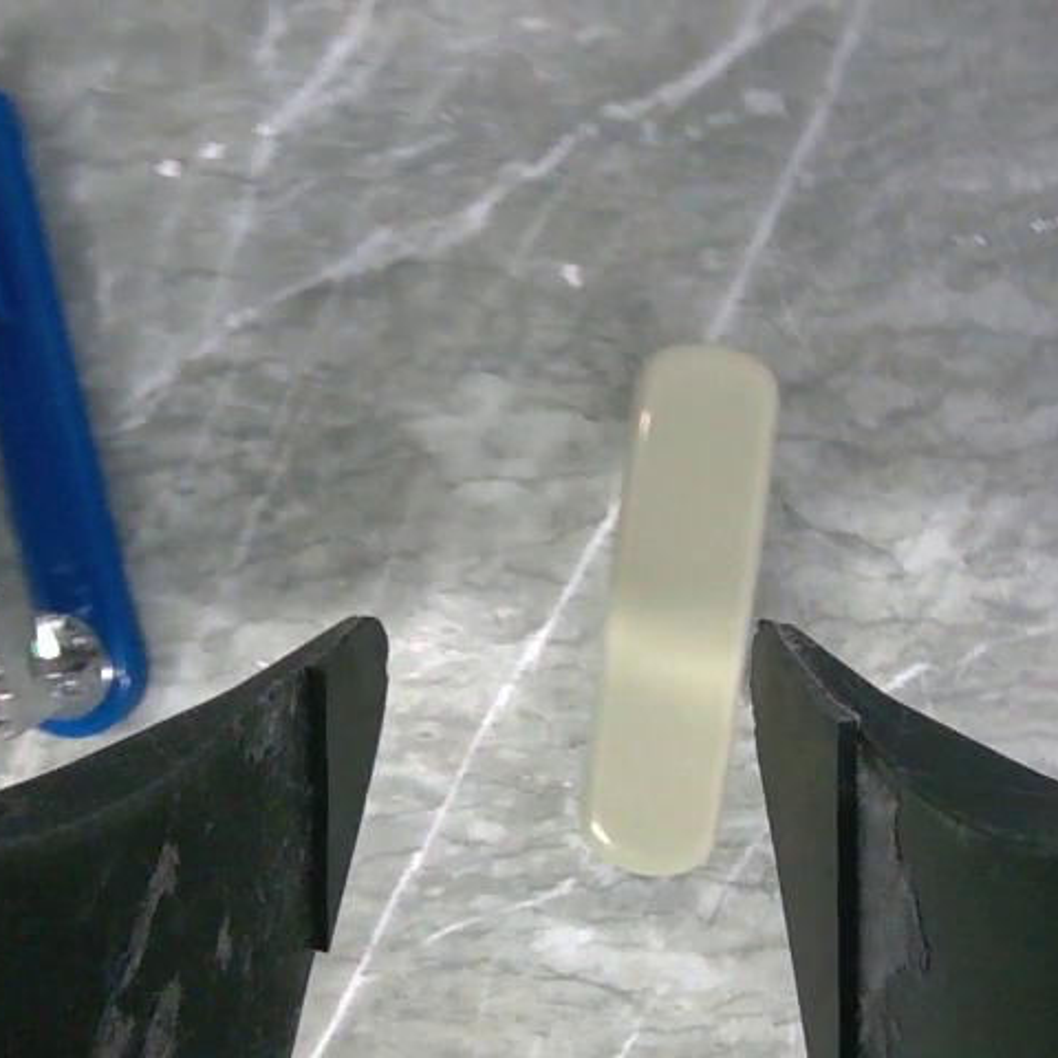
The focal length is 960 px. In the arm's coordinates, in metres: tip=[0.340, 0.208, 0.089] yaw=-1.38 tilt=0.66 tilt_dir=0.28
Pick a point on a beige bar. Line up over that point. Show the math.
Beige bar: pixel (693, 508)
Spot straight below the gripper: (606, 529)
Error right in the image ≈ 0.019 m
Error up in the image ≈ 0.015 m
Image right, in the arm's axes = (cos(yaw), sin(yaw)) = (cos(-1.38), sin(-1.38)) = (0.190, -0.982)
Image up, in the arm's axes = (-sin(yaw), cos(yaw)) = (0.982, 0.190)
Move = error right × image right + error up × image up = 0.019 × (0.190, -0.982) + 0.015 × (0.982, 0.190) = (0.018, -0.016) m
Goal = tip + move = (0.340, 0.208) + (0.018, -0.016) = (0.358, 0.192) m
Length of the move = √(0.018² + (-0.016)²) = 0.024 m
Lined up to begin with (within 0.02 m)? 0.024 ≥ 0.02, so no
